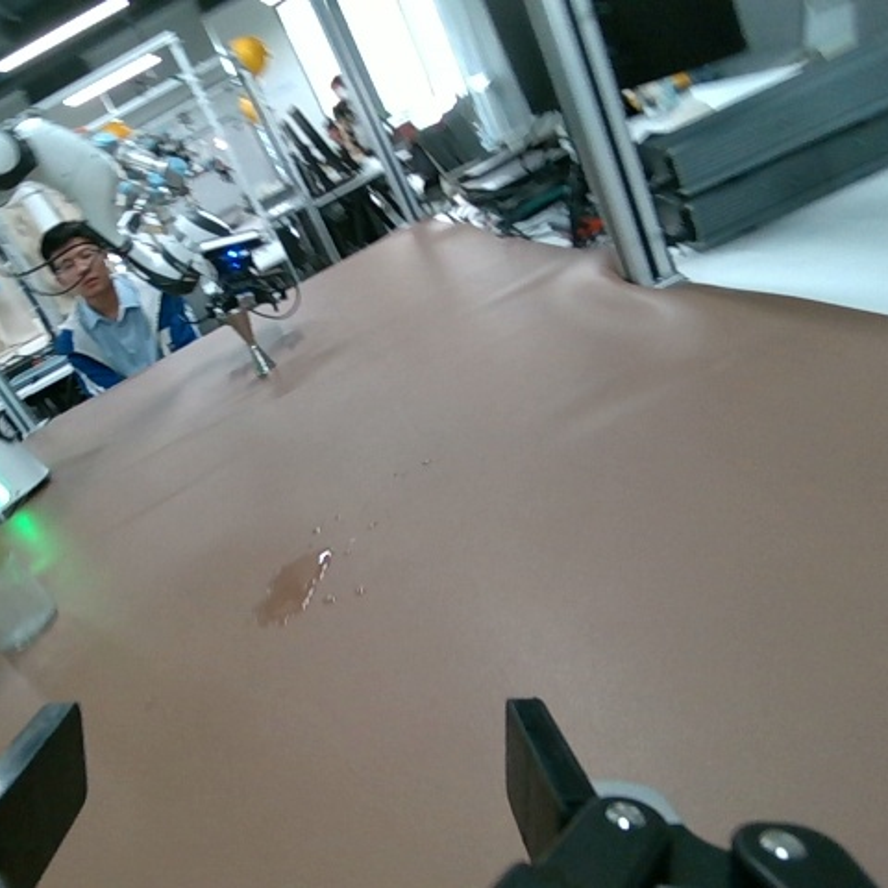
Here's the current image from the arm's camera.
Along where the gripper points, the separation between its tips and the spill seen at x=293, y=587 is 0.416 meters.
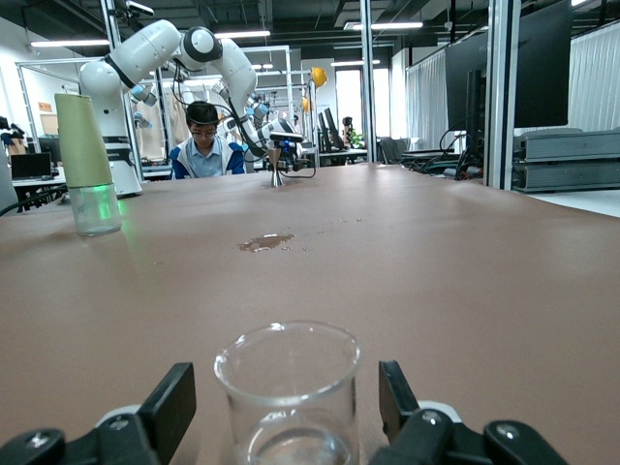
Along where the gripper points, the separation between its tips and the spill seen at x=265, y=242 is 0.361 meters.
